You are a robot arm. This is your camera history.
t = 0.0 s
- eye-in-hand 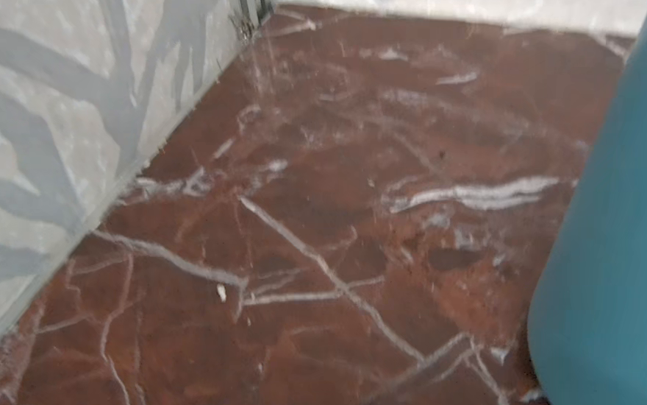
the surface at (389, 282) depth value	10 in
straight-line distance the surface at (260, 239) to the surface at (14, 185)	7 in
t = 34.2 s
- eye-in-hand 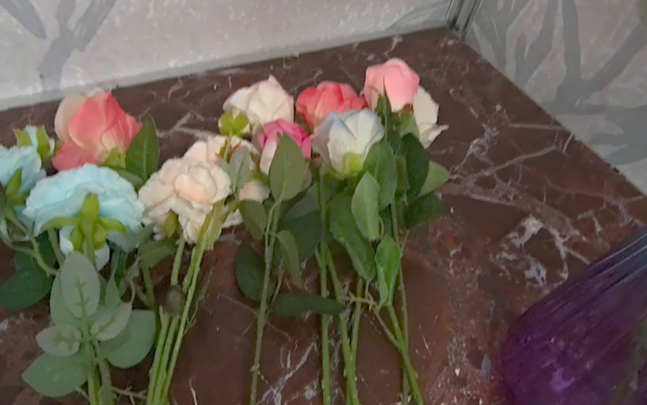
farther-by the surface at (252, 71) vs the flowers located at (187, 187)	8 in
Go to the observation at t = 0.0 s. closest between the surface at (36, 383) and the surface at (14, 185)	The surface at (36, 383)
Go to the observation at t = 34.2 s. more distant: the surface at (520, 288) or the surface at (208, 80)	The surface at (208, 80)
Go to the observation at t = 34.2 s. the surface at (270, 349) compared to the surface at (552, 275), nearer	The surface at (270, 349)
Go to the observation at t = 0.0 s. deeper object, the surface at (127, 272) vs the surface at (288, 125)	The surface at (288, 125)
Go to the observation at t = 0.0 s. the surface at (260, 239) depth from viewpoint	11 in
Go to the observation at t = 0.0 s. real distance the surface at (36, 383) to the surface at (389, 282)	7 in
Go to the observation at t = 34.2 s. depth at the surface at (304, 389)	14 in
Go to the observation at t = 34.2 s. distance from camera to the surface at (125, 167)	17 in
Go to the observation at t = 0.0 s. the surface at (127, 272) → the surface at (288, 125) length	5 in
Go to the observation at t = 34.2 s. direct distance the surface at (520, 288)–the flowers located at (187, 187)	12 in
